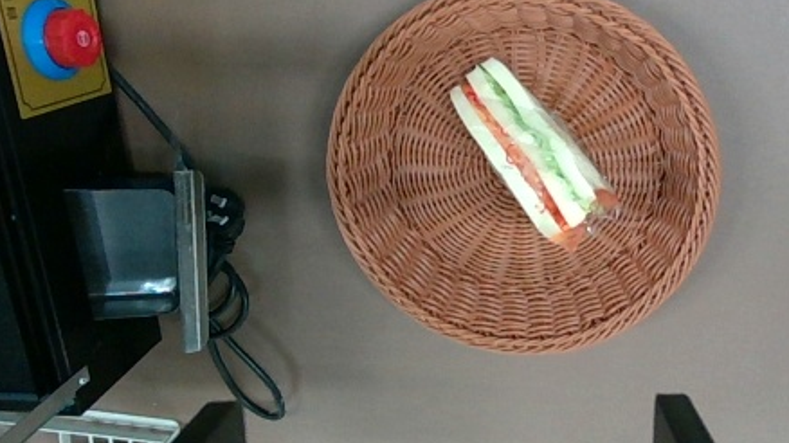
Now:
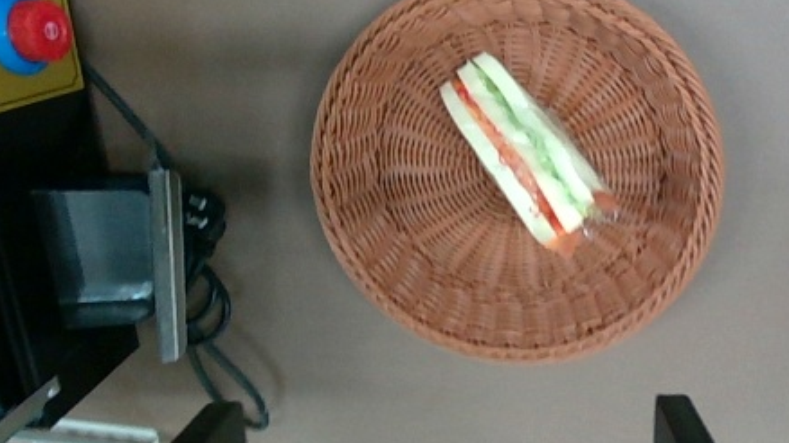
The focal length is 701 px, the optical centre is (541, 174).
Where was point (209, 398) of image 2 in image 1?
[223, 392]
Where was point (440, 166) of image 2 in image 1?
[449, 166]
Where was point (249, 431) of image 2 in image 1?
[262, 424]
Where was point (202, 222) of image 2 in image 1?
[223, 220]
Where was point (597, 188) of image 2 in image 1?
[599, 186]
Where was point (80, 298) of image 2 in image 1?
[107, 291]
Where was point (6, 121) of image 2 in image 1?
[41, 123]
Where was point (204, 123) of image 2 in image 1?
[224, 125]
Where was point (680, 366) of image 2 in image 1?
[679, 358]
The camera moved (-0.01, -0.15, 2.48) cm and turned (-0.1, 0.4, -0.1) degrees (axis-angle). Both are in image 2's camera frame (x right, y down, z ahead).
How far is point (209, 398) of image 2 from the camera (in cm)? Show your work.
In image 1: (223, 392)
Lens distortion: small
Corrected for the turn = (223, 392) rotated by (0.1, -0.4, 0.1) degrees = (217, 391)
Disparity in x = 217 − 209 = 8 px, too small to triangulate
Depth by eye ≈ 63.3 cm
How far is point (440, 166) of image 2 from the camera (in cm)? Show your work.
In image 1: (449, 166)
Lens distortion: small
Corrected for the turn = (449, 166) rotated by (0.1, -0.4, 0.1) degrees = (444, 165)
Disparity in x = 444 − 440 = 4 px, too small to triangulate
Depth by eye ≈ 53.6 cm
